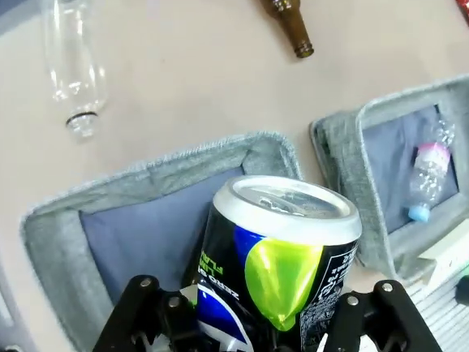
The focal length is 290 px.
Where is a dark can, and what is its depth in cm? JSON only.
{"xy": [280, 246], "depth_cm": 8.8}
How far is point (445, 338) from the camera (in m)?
0.593
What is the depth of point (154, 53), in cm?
35.8
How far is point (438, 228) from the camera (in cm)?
40.8
